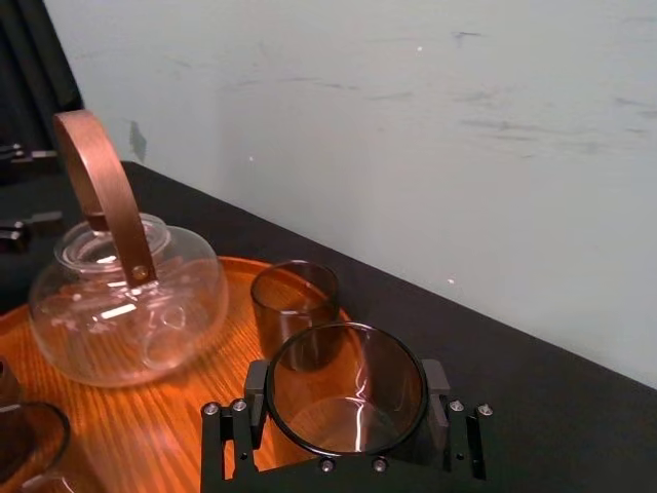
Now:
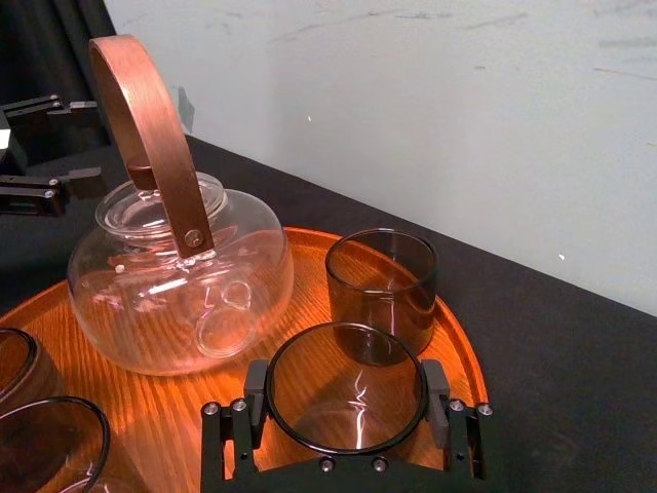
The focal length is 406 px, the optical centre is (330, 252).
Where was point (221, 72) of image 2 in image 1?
[171, 111]
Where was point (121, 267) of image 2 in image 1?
[78, 296]
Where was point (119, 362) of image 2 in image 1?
[73, 376]
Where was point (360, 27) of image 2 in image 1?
[290, 88]
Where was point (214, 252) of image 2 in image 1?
[157, 282]
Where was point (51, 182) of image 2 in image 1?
[17, 225]
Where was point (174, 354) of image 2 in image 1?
[122, 369]
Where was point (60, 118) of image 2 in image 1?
[22, 165]
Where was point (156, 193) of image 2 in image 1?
[108, 233]
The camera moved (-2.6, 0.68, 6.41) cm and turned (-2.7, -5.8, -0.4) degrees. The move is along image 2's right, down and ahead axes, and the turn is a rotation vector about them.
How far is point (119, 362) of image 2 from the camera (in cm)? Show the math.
In image 1: (73, 376)
Lens distortion: small
Without the rotation = (73, 376) rotated by (2.7, 5.8, 0.4) degrees = (129, 348)
Disparity in y = 348 − 362 = -14 px
Pixels from centre = 348 − 252 = 96 px
Depth = (focal length × move down − pixels from centre × move ahead) ÷ disparity = (406 × 0.68 − 96 × 6.41) ÷ (-14) = (276.08 − 615.36) ÷ (-14) = -339.28 ÷ (-14) = 24.2 cm
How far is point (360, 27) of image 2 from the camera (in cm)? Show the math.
In image 1: (290, 88)
Lens distortion: small
Without the rotation = (290, 88) rotated by (2.7, 5.8, 0.4) degrees = (332, 66)
Disparity in y = 66 − 27 = 39 px
Pixels from centre = 66 − 252 = -186 px
Depth = (focal length × move down − pixels from centre × move ahead) ÷ disparity = (406 × 0.68 − (-186) × 6.41) ÷ 39 = (276.08 − (-1192.26)) ÷ 39 = 1468.34 ÷ 39 = 37.6 cm
